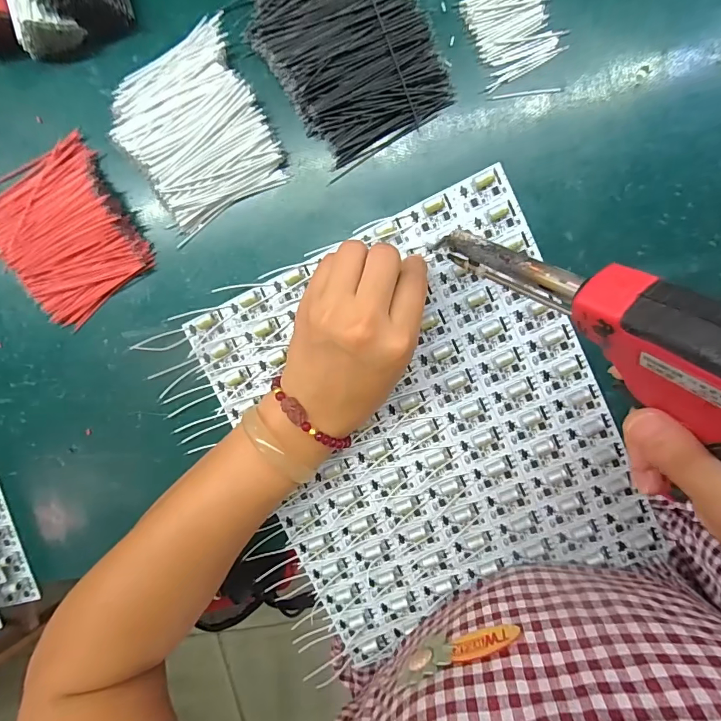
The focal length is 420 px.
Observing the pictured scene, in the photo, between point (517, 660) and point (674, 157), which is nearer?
point (517, 660)

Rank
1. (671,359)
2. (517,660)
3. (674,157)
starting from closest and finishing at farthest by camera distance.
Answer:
1. (671,359)
2. (517,660)
3. (674,157)

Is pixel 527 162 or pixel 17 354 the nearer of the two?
pixel 527 162

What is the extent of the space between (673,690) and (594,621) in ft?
0.142

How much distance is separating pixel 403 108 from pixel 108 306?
247 millimetres

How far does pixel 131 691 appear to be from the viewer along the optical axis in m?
0.250

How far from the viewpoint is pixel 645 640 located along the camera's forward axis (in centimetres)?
20.9

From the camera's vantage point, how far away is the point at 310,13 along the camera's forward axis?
26.1 centimetres

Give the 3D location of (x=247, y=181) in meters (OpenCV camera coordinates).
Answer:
(-0.077, -0.121, 0.288)

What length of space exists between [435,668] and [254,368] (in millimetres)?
213

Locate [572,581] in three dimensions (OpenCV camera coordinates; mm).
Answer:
(132, 138, 264)

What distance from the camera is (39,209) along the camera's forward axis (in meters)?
0.289

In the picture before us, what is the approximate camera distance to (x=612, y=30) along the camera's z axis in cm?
26.1

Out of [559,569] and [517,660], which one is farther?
[559,569]

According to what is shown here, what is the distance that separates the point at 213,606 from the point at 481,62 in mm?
722

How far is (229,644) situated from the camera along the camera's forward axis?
120.8cm

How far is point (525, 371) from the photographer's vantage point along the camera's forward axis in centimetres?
29.1

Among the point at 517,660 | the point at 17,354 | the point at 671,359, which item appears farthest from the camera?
the point at 17,354

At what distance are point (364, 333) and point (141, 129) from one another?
0.679ft

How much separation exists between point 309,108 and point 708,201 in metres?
0.261

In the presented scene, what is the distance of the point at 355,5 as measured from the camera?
25.5cm

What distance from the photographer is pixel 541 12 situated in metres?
0.262

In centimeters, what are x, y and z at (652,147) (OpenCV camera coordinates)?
(18.4, -13.5, 26.8)
